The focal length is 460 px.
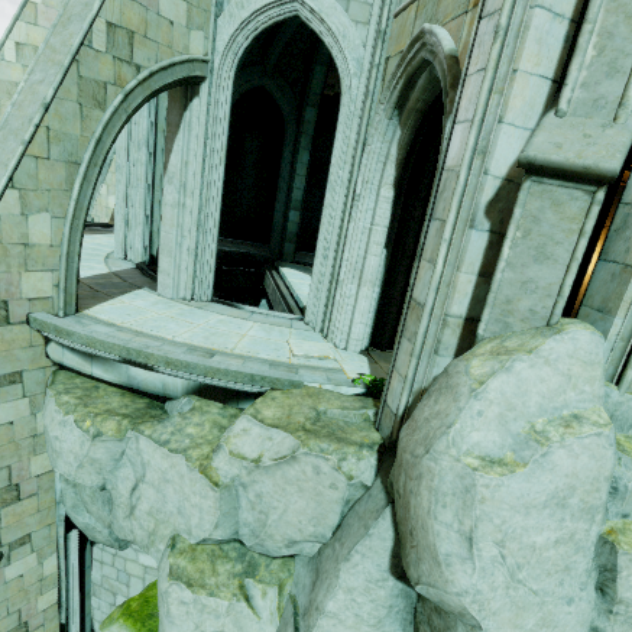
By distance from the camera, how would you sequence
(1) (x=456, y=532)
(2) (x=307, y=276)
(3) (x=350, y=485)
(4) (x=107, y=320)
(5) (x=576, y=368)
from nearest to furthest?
(1) (x=456, y=532) → (5) (x=576, y=368) → (3) (x=350, y=485) → (4) (x=107, y=320) → (2) (x=307, y=276)

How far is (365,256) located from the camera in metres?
8.64

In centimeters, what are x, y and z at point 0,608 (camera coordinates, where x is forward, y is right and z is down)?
(858, -583, 548)

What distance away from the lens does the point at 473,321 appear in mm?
5186

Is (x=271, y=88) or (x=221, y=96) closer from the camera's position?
(x=221, y=96)

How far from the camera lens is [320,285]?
992 centimetres

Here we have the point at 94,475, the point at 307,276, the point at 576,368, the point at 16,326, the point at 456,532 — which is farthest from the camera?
the point at 307,276

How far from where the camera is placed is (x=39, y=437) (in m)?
8.42

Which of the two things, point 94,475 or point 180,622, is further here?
point 94,475

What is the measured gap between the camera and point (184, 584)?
5.64 meters

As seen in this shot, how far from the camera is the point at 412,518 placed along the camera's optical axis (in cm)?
396

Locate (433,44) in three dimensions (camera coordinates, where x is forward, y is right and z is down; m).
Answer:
(6.29, 1.54, -3.44)

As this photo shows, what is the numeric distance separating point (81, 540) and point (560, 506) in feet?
30.8

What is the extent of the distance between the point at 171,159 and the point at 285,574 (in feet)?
25.9

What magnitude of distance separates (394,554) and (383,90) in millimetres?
6875

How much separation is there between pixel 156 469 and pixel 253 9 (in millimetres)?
8063

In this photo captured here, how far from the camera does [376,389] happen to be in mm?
7161

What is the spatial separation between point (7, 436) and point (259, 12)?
853 cm

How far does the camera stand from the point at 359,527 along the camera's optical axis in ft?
16.6

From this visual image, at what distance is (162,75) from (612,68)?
7.09 meters

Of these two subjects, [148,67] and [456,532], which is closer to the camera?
[456,532]

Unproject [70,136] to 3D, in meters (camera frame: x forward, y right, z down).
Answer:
(7.68, -3.62, -2.61)

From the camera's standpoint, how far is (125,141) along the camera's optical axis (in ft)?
41.1
